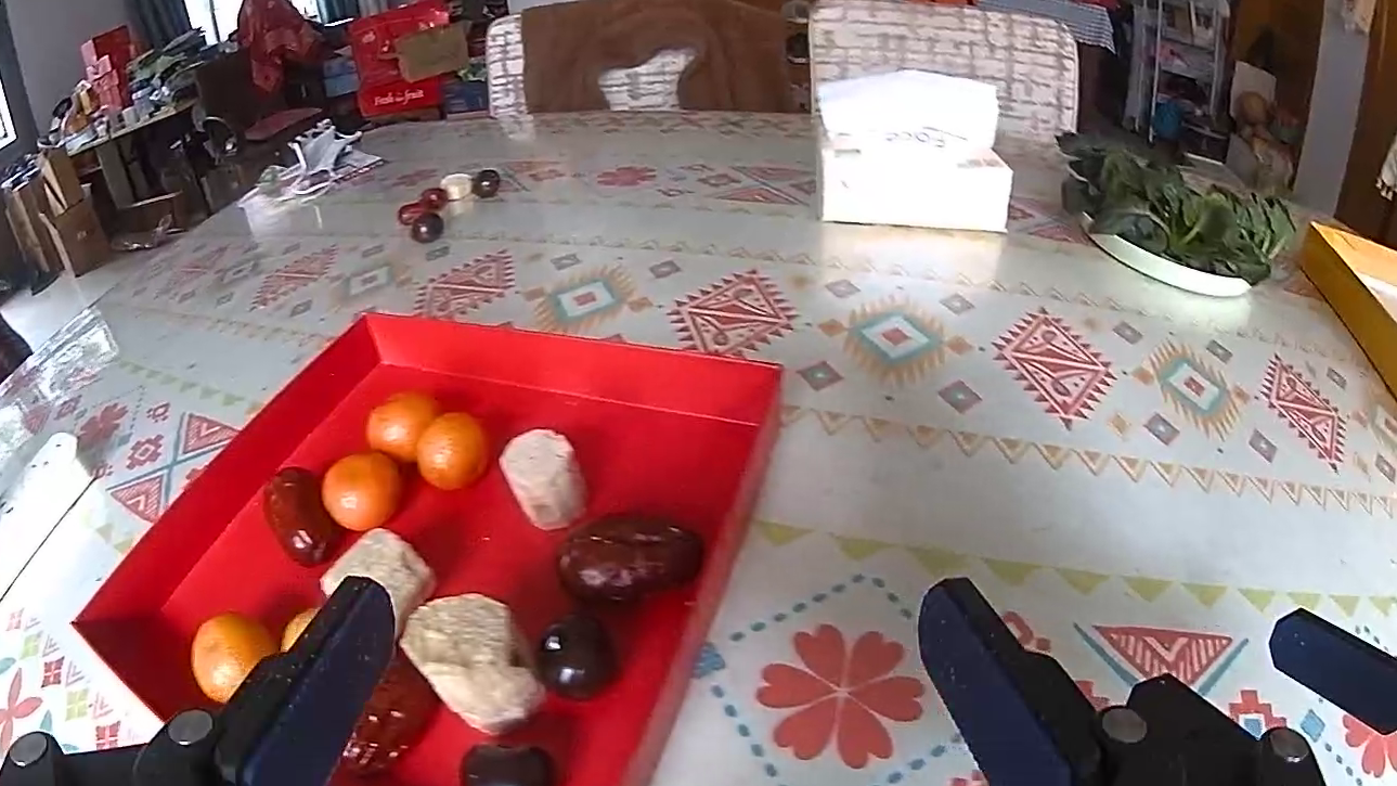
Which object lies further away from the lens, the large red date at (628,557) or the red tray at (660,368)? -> The red tray, by depth.
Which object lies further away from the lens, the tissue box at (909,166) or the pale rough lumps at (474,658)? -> The tissue box, by depth.
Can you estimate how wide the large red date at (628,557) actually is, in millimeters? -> That'd be about 30 millimeters.
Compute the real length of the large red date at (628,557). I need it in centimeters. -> Roughly 4.9 centimeters at its longest.
